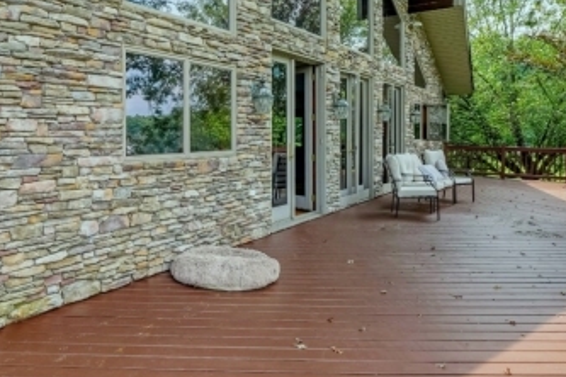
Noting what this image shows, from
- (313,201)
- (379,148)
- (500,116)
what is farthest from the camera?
(500,116)

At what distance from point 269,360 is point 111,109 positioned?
236 cm

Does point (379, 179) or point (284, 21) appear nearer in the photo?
point (284, 21)

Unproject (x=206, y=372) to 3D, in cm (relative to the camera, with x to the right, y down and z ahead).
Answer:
(-45, 101, 337)

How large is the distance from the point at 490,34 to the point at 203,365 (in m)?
19.6

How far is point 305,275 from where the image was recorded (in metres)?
5.63

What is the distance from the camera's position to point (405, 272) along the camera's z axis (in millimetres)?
5934

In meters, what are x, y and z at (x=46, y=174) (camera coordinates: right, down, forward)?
(-1.73, -0.10, 4.06)

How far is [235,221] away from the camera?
21.9 feet

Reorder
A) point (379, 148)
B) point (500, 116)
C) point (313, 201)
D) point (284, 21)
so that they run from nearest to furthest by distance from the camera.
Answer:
1. point (284, 21)
2. point (313, 201)
3. point (379, 148)
4. point (500, 116)

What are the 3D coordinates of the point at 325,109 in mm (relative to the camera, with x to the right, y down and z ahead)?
(559, -1186, 8801)

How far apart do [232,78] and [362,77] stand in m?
4.52

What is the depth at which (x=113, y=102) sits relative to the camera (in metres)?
4.68

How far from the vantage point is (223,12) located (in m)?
6.26

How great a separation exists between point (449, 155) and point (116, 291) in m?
14.2

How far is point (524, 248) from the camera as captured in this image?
285 inches

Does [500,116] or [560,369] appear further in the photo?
[500,116]

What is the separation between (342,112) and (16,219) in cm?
633

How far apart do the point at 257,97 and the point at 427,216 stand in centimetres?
379

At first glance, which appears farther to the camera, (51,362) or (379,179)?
(379,179)

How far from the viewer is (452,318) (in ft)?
15.2

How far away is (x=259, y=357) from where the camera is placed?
365cm

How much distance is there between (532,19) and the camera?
18.4 metres
